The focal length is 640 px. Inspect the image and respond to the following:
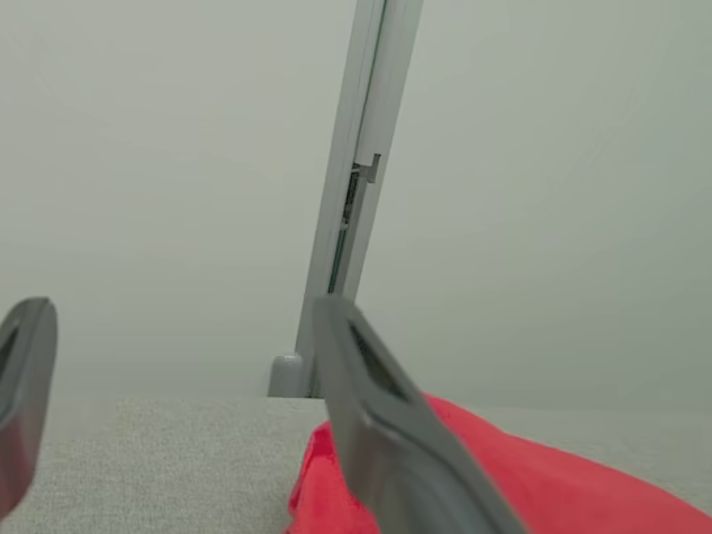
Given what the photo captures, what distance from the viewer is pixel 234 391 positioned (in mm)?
806

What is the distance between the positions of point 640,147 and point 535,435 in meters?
0.474

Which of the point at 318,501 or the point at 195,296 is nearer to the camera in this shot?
the point at 318,501

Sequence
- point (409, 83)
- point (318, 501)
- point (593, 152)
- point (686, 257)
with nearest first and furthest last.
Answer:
point (318, 501), point (409, 83), point (593, 152), point (686, 257)

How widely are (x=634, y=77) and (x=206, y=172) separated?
50.0 cm

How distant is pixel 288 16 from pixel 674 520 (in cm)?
55.3

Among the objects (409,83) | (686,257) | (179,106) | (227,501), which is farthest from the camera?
(686,257)

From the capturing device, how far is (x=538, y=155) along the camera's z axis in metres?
0.816

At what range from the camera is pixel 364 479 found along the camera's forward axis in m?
0.084

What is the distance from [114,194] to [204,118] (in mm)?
131

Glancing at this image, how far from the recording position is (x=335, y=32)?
2.271ft

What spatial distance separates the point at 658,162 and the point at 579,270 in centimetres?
15.5

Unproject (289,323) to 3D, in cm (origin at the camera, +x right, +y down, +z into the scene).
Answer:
(-8.2, 6.9, 79.8)

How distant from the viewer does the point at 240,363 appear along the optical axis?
79.8 centimetres

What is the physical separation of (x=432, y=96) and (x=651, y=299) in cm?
42.0

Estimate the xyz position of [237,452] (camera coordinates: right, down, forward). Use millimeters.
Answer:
(-74, 117, 401)

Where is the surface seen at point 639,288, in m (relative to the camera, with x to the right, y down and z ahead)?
(0.356, 0.027, 0.929)

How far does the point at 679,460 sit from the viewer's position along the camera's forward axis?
0.524 metres

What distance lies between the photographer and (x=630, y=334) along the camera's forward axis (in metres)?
0.953

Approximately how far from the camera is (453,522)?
0.230 ft

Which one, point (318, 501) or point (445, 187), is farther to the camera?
point (445, 187)

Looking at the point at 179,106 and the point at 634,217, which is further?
the point at 634,217

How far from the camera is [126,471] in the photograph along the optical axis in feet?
1.156
